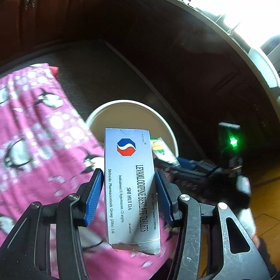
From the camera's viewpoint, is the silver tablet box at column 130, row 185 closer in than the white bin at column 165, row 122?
Yes.
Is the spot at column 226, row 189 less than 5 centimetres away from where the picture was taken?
No.
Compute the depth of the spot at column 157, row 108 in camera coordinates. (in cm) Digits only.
106.7
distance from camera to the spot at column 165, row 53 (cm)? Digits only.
82.7
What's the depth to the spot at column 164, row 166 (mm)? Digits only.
216
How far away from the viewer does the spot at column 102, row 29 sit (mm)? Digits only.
964
